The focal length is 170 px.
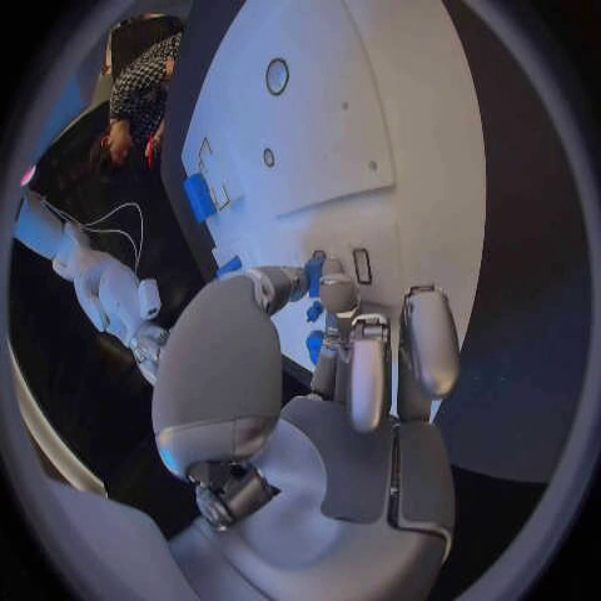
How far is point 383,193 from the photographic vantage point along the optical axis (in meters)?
0.088

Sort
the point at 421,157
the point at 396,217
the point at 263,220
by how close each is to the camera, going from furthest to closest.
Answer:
the point at 263,220 → the point at 396,217 → the point at 421,157

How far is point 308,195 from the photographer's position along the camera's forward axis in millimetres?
116

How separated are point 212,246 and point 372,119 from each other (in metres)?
0.366

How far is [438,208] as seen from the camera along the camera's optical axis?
7.0cm

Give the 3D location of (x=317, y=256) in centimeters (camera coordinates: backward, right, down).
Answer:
(-13.7, 1.2, -2.9)

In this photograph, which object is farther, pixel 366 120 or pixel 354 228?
pixel 354 228

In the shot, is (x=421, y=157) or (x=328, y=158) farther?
(x=328, y=158)

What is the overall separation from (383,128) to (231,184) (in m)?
0.157

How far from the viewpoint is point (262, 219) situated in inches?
6.77

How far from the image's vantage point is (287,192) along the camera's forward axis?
0.415 feet

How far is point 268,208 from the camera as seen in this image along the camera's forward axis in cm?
15.5

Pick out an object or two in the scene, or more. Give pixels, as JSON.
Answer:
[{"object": "peg", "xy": [316, 271]}]

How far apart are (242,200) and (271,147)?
0.079m

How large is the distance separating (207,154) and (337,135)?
0.529ft

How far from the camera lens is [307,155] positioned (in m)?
0.099

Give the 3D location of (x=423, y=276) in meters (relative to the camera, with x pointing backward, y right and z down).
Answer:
(-0.094, 0.079, -0.013)

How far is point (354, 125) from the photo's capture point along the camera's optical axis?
72 mm
